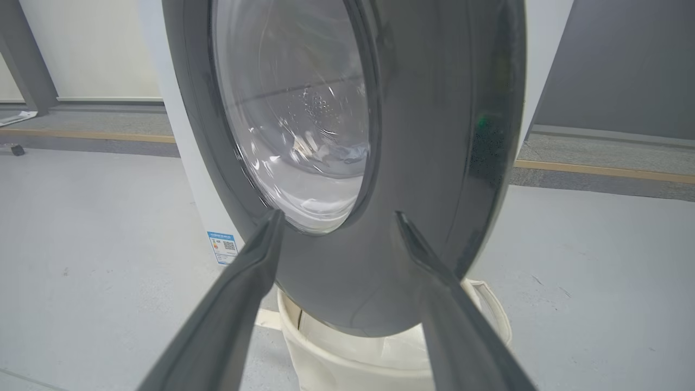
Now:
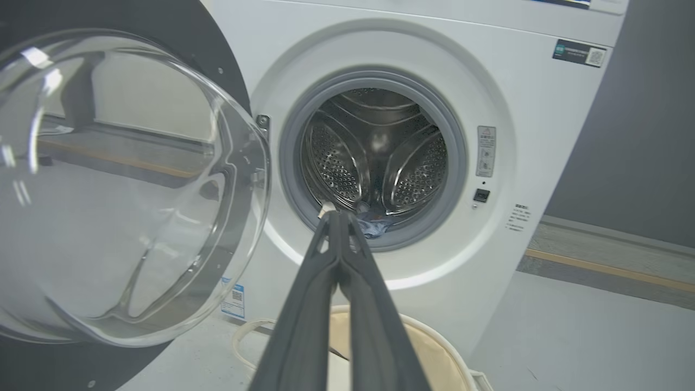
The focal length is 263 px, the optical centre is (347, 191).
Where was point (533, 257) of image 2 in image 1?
[534, 168]
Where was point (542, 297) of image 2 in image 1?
[544, 207]
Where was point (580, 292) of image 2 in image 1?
[583, 197]
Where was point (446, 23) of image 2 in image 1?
out of view
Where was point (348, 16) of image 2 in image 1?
out of view
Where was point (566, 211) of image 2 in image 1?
[567, 118]
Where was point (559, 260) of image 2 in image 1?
[561, 169]
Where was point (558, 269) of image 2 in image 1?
[560, 178]
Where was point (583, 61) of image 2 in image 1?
out of view
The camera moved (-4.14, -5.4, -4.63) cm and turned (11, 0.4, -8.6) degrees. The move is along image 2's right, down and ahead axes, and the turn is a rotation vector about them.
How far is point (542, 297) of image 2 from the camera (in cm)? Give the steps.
Match in image 1: (544, 207)
Lens distortion: small
Corrected for the turn = (544, 207) rotated by (-11, -0.4, 8.6) degrees = (541, 289)
Parallax in y = 289 − 297 = -8 px, too small to triangulate
Estimated depth ≈ 100.2 cm
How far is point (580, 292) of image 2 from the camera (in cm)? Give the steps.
Match in image 1: (583, 197)
Lens distortion: too large to triangulate
Estimated depth ≈ 106.0 cm
